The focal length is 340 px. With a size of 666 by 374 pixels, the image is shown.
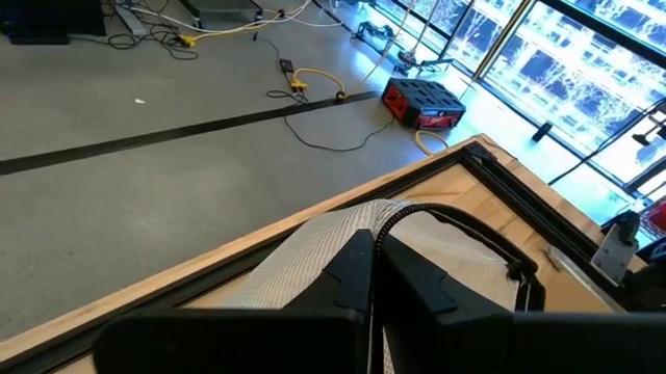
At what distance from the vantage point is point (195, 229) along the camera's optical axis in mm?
1230

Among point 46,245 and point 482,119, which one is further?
point 482,119

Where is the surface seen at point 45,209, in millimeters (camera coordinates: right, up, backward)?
(-966, -63, -1106)

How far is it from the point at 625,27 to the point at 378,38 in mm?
1783

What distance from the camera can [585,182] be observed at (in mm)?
2531

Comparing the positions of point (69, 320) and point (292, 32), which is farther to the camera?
point (292, 32)

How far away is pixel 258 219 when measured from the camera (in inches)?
53.05

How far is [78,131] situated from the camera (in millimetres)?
1347

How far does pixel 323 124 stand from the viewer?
1.93 metres

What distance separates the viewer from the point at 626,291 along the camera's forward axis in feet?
1.75

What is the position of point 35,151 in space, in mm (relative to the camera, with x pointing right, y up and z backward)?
(-1108, 145, -1229)

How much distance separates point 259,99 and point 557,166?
223.7 cm

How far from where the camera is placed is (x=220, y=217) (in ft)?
4.26

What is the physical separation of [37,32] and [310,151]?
1.43m

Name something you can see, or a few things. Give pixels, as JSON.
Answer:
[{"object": "white mesh-textured sheet", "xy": [311, 259]}]

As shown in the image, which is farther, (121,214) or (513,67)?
(513,67)

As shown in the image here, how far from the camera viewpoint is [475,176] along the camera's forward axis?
2.146ft

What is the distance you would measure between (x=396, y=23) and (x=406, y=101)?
4.800ft
